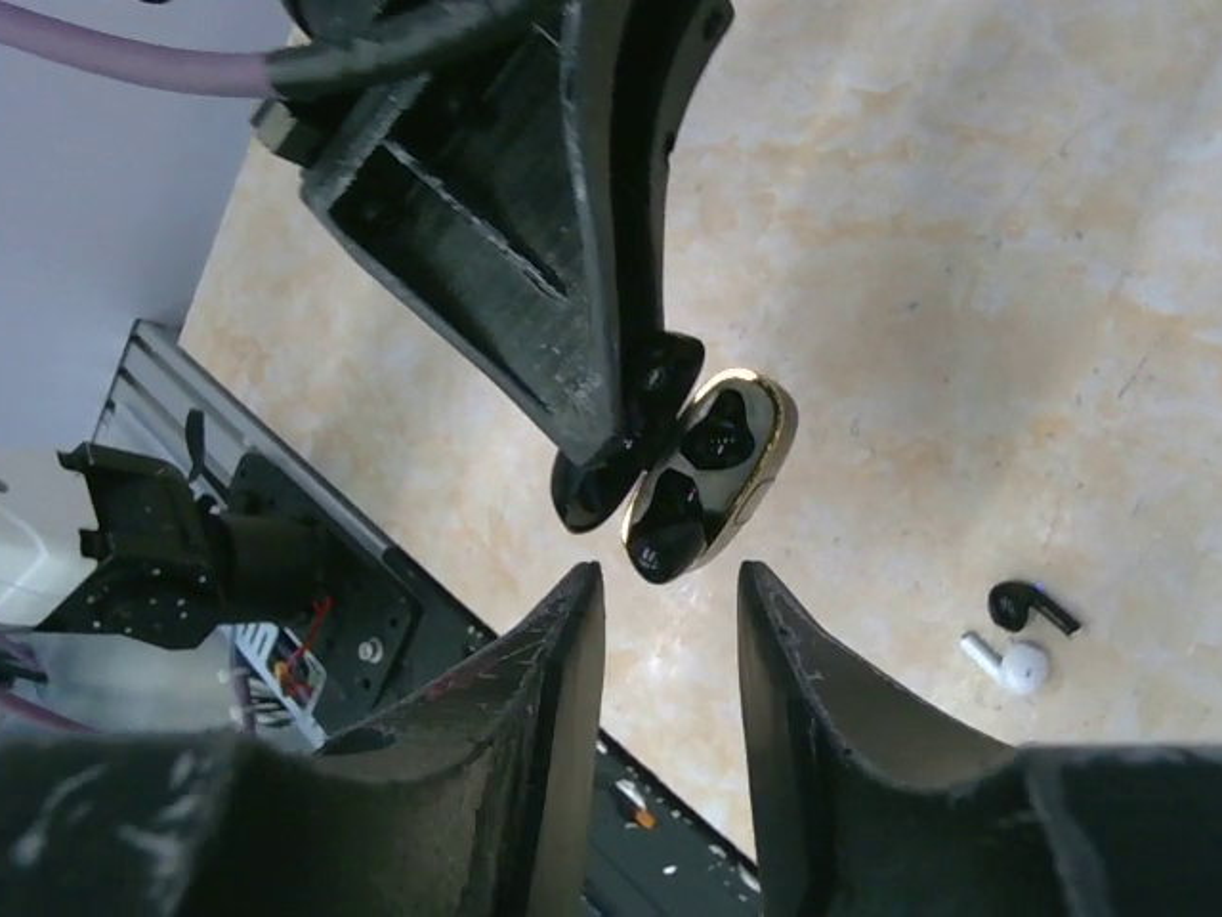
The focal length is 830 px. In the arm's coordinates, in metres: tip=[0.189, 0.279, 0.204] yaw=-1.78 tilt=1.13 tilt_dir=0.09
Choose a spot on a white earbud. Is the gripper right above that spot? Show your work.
White earbud: pixel (1024, 665)
Going straight down, the gripper lands at: (950, 597)
Gap right in the image ≈ 0.027 m
Gap up in the image ≈ -0.024 m
Image right, in the arm's axes = (cos(yaw), sin(yaw)) = (cos(-1.78), sin(-1.78)) = (-0.208, -0.978)
Image up, in the arm's axes = (-sin(yaw), cos(yaw)) = (0.978, -0.208)
Move = gap right × image right + gap up × image up = 0.027 × (-0.208, -0.978) + (-0.024) × (0.978, -0.208) = (-0.029, -0.021) m
New position = tip + move = (0.189, 0.279) + (-0.029, -0.021) = (0.160, 0.258) m
Length of the move = √((-0.029)² + (-0.021)²) = 0.036 m
Lined up (within 0.02 m)? 0.036 ≥ 0.02, so no
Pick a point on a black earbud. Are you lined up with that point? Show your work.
Black earbud: pixel (1030, 606)
Going straight down, the gripper lands at: (950, 597)
Gap right in the image ≈ 0.028 m
Gap up in the image ≈ -0.003 m
Image right, in the arm's axes = (cos(yaw), sin(yaw)) = (cos(-1.78), sin(-1.78)) = (-0.208, -0.978)
Image up, in the arm's axes = (-sin(yaw), cos(yaw)) = (0.978, -0.208)
Move = gap right × image right + gap up × image up = 0.028 × (-0.208, -0.978) + (-0.003) × (0.978, -0.208) = (-0.009, -0.027) m
New position = tip + move = (0.189, 0.279) + (-0.009, -0.027) = (0.180, 0.252) m
Length of the move = √((-0.009)² + (-0.027)²) = 0.028 m
Lined up (within 0.02 m)? 0.028 ≥ 0.02, so no
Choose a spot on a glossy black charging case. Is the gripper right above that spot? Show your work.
Glossy black charging case: pixel (709, 478)
Going straight down, the gripper lands at: (950, 597)
Gap right in the image ≈ -0.013 m
Gap up in the image ≈ 0.025 m
Image right, in the arm's axes = (cos(yaw), sin(yaw)) = (cos(-1.78), sin(-1.78)) = (-0.208, -0.978)
Image up, in the arm's axes = (-sin(yaw), cos(yaw)) = (0.978, -0.208)
Move = gap right × image right + gap up × image up = -0.013 × (-0.208, -0.978) + 0.025 × (0.978, -0.208) = (0.027, 0.008) m
New position = tip + move = (0.189, 0.279) + (0.027, 0.008) = (0.216, 0.287) m
Length of the move = √(0.027² + 0.008²) = 0.028 m
Lined up (within 0.02 m)? 0.028 ≥ 0.02, so no
